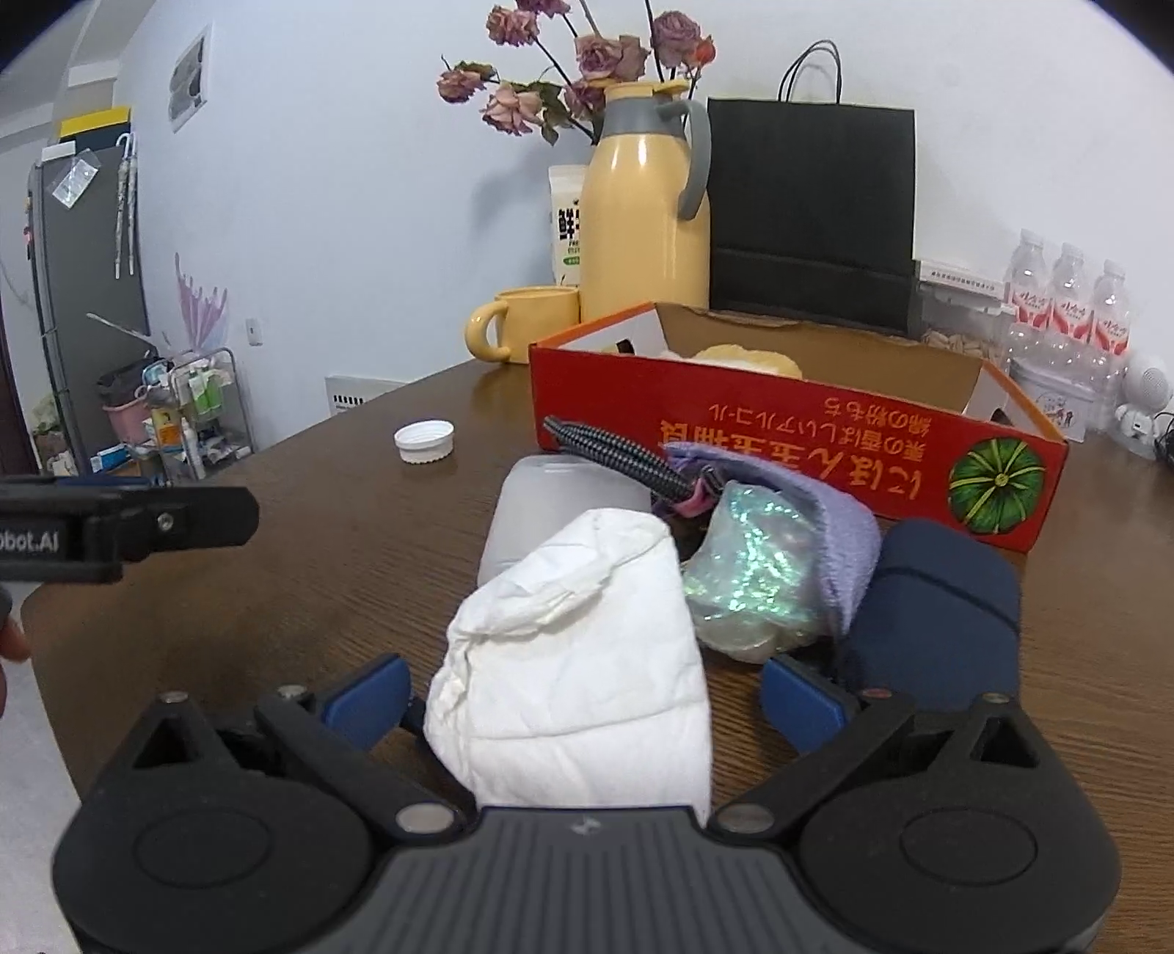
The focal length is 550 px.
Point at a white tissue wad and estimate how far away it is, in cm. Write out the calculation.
Pixel: (580, 661)
Endpoints: (448, 649), (703, 667)
Size in pixels = √((703 − 448)² + (667 − 649)²) = 256 px
Physical size ≈ 6.6 cm
Depth = focal length × physical size ÷ size in pixels = 550 × 6.6 ÷ 256 = 14.2 cm
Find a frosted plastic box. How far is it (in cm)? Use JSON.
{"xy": [558, 500], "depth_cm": 21.5}
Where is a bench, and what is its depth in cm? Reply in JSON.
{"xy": [353, 544], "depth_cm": 26.9}
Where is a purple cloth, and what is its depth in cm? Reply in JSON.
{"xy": [822, 507], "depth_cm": 15.3}
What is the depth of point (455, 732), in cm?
12.4
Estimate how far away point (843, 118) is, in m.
0.422
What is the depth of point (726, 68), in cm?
52.2
